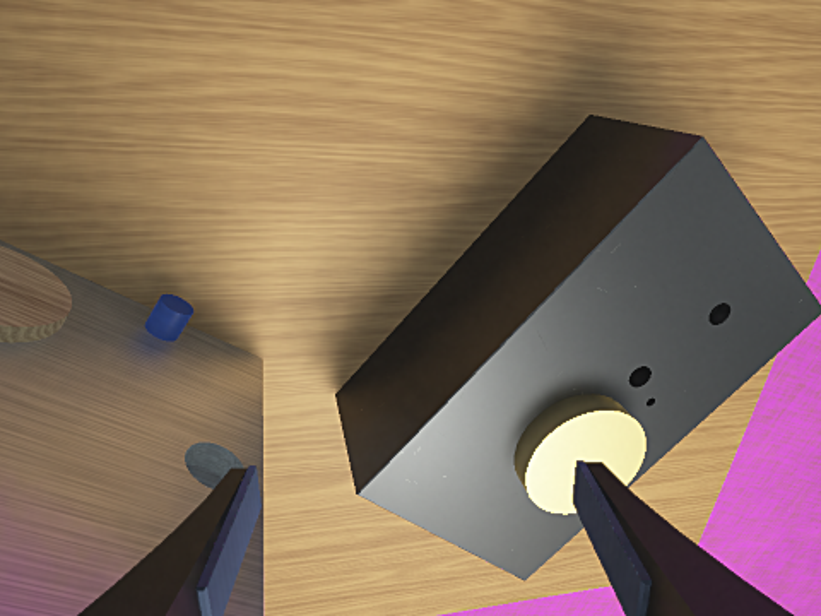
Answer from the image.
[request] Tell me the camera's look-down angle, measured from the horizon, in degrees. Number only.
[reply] 61
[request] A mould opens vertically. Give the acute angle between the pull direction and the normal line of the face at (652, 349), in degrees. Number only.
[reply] 0
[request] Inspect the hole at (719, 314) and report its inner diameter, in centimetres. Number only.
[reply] 1
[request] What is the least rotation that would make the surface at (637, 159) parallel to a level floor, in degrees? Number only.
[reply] 90
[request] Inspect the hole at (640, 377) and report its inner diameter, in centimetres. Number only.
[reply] 1
